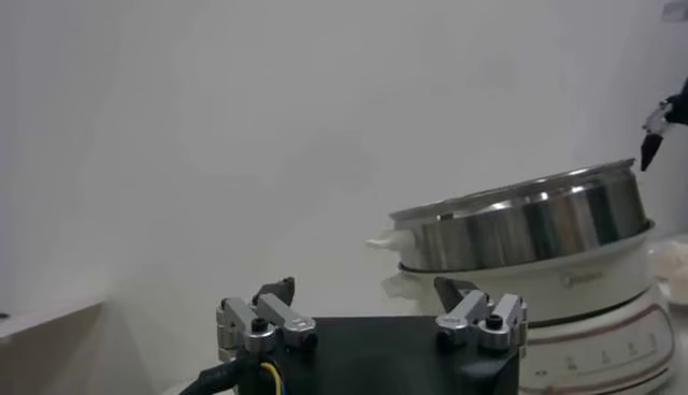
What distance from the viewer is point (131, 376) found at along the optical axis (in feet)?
2.069

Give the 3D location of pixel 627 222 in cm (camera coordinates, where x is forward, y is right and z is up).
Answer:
(33.1, 26.5, -2.1)

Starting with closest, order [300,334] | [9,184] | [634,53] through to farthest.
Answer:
[300,334], [9,184], [634,53]

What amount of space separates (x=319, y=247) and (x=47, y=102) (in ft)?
1.765

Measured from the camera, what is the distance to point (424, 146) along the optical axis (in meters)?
0.735

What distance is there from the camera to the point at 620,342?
317mm

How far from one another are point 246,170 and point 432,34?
47.4 cm

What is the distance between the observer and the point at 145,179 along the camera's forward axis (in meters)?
0.632

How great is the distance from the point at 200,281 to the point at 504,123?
2.308 ft

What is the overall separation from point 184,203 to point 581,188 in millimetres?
608

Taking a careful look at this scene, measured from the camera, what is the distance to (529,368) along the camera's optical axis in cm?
32.5

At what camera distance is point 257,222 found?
2.205 feet

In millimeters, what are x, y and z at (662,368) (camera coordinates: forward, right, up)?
(327, 294, -157)

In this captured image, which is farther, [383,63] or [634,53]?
[634,53]

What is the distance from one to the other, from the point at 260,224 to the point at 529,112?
24.75 inches

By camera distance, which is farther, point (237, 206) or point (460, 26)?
point (460, 26)

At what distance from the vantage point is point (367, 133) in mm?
712

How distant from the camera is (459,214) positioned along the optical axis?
0.352 metres

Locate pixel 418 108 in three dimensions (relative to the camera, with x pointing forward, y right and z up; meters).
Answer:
(0.732, 0.148, 0.190)

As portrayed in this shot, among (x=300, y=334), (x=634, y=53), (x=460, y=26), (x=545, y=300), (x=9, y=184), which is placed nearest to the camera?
(x=300, y=334)

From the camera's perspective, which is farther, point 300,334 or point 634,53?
point 634,53

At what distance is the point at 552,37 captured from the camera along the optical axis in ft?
2.588

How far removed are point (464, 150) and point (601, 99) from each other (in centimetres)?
37.1
